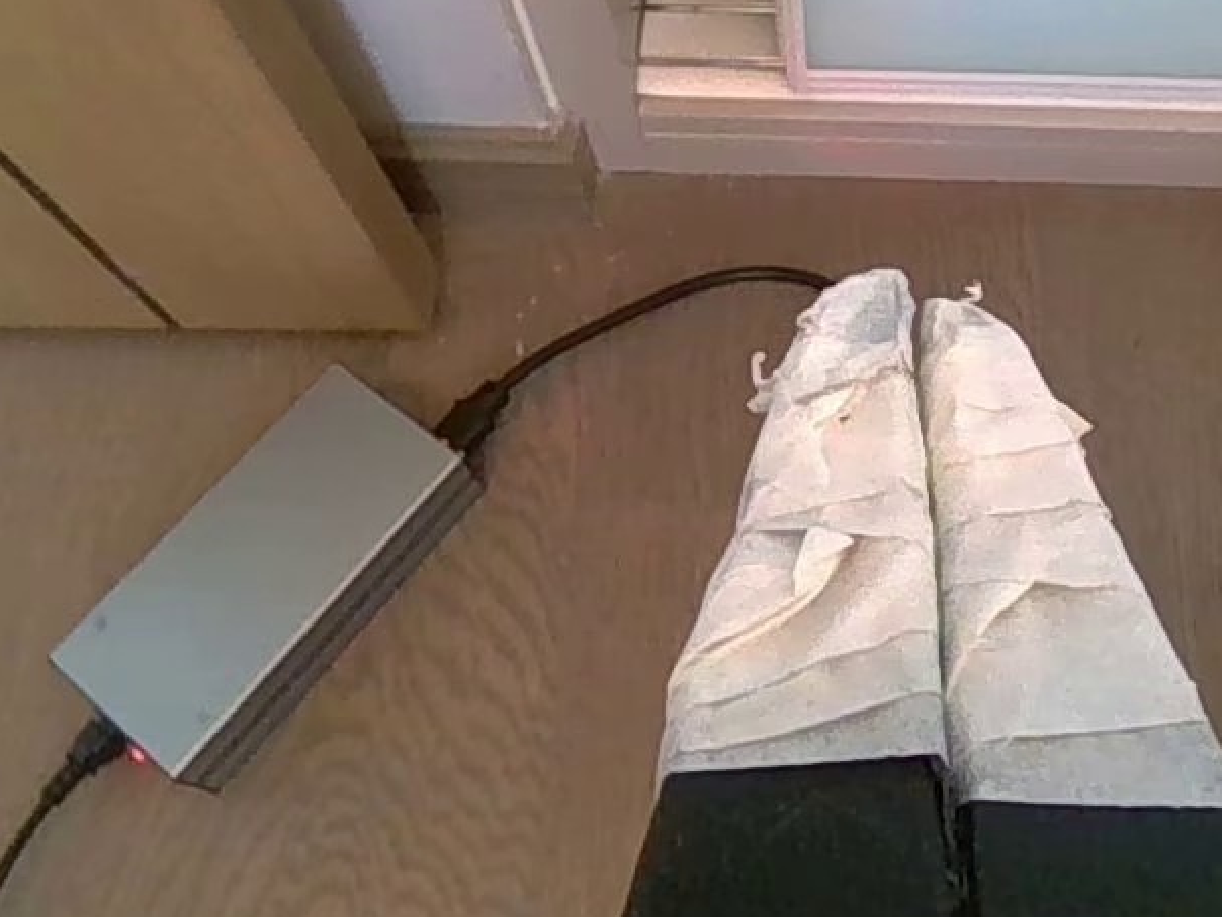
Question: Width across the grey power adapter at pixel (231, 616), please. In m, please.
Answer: 0.11 meters

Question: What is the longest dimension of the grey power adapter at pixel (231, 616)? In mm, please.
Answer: 206 millimeters

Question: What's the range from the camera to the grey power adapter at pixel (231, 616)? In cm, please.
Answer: 67 centimeters

